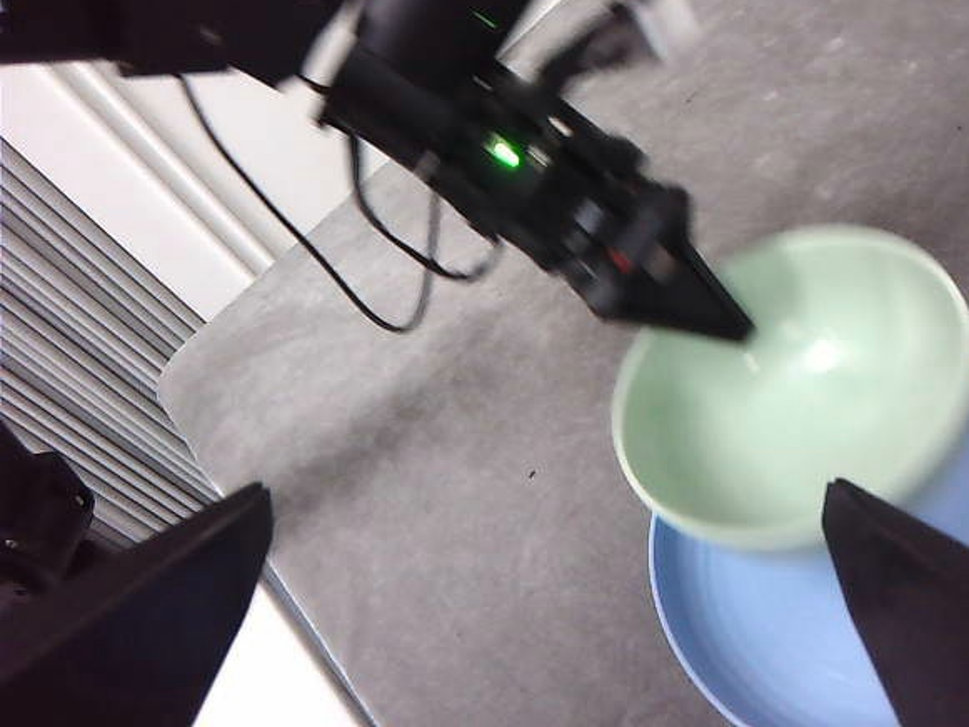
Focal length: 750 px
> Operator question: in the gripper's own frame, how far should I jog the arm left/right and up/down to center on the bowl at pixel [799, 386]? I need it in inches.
right: 4.2 in, down: 2.7 in
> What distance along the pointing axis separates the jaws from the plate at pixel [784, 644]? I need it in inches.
5.8 in
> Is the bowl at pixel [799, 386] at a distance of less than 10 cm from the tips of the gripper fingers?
no
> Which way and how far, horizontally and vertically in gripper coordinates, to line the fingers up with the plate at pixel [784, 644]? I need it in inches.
right: 4.0 in, down: 6.8 in
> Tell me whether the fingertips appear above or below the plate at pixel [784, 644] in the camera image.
above
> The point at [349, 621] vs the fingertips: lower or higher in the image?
lower
